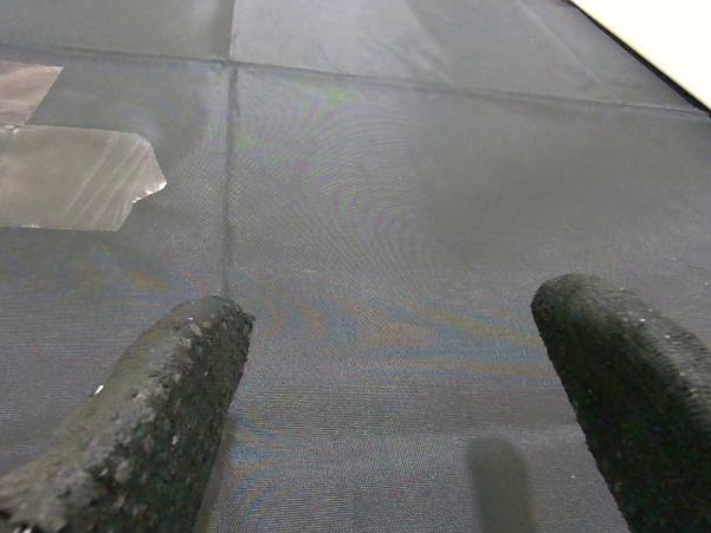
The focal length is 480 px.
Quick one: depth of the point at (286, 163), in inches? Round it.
9 inches

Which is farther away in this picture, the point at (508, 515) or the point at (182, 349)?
The point at (508, 515)

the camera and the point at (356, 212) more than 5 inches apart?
Yes

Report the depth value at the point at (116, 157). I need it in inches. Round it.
8 inches

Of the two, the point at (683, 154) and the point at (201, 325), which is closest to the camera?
The point at (201, 325)

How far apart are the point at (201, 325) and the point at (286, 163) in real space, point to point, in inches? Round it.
6 inches

